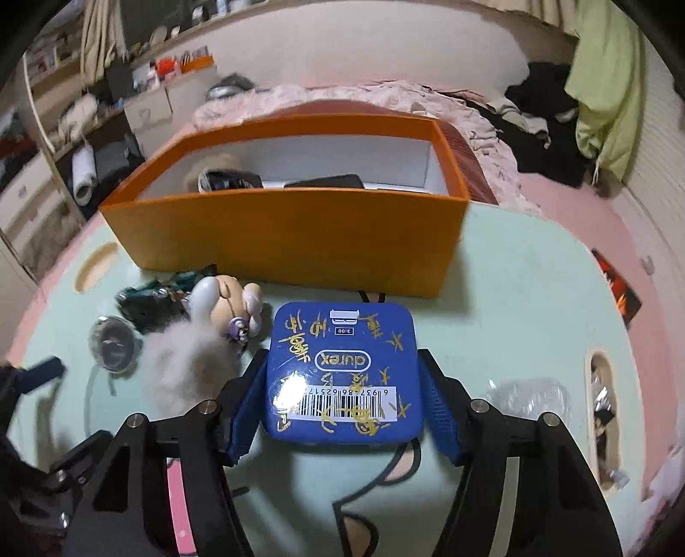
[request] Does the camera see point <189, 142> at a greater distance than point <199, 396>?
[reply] Yes
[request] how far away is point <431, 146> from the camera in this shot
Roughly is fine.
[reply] 18 cm
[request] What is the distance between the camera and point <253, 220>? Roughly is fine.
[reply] 12 cm
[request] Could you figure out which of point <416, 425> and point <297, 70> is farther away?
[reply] Point <297, 70>
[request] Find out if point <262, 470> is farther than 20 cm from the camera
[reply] No
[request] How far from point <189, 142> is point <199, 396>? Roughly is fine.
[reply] 24 cm
